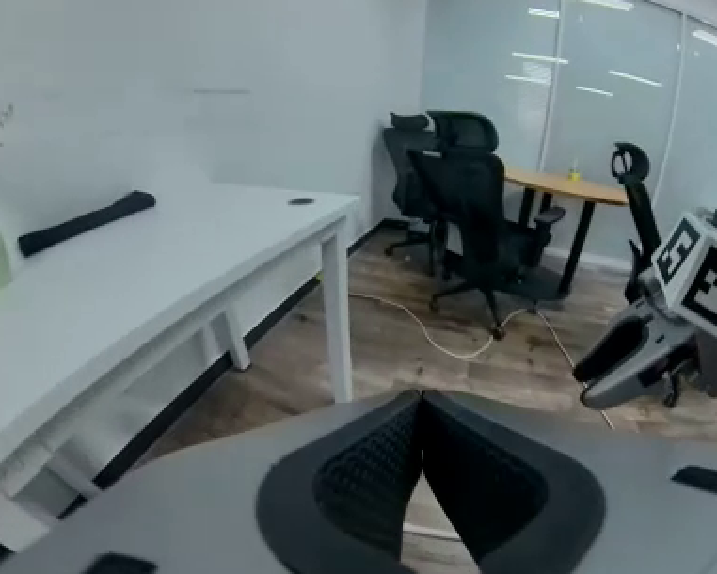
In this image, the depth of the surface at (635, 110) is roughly 124.4 centimetres.
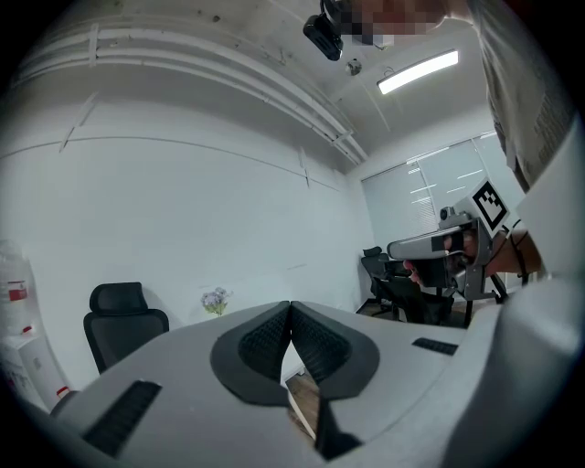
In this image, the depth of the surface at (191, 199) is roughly 80.0 centimetres.
